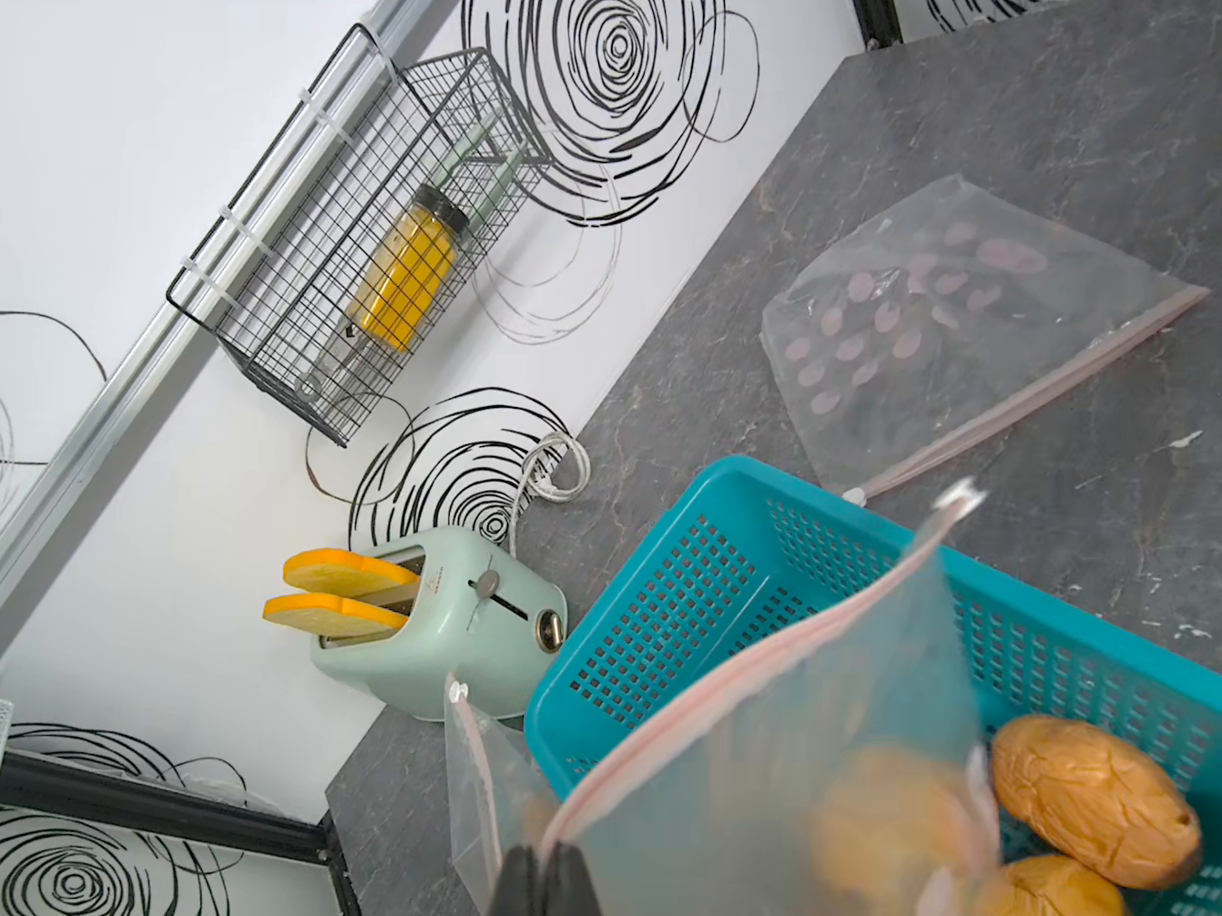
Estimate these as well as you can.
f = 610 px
Could you tell me whether the potato at pixel (1074, 780) would fit into a gap 80mm wide?
=> yes
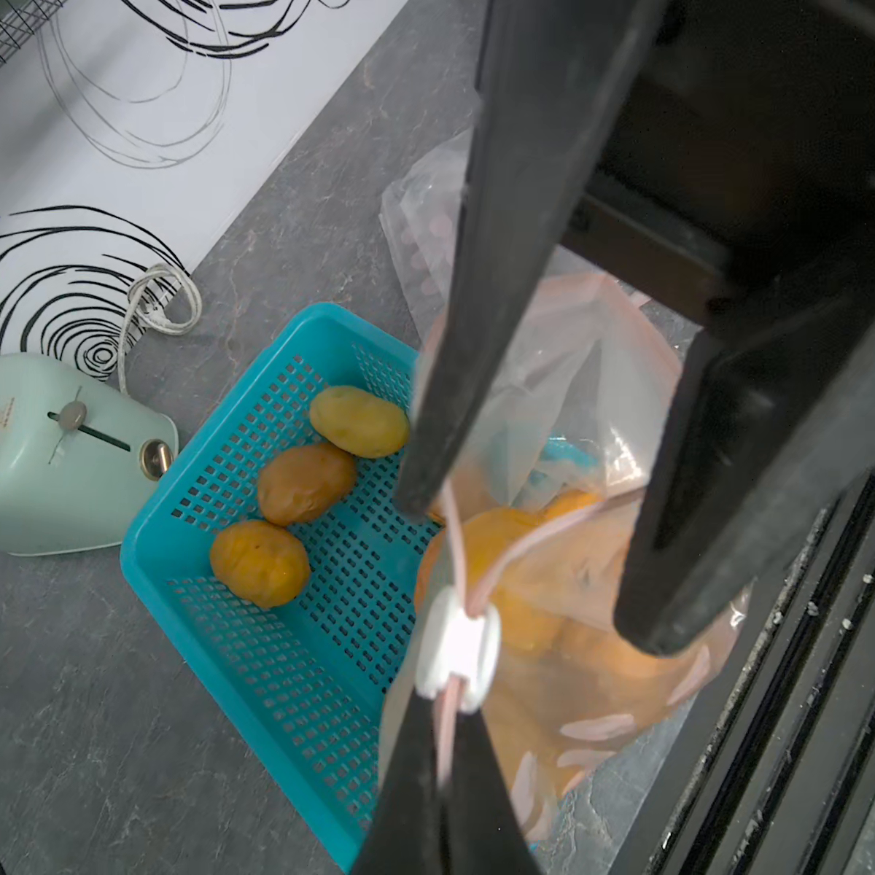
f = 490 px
Could you tell me whether the yellow-orange potato at pixel (306, 481) would fit into a gap 160mm wide?
=> yes
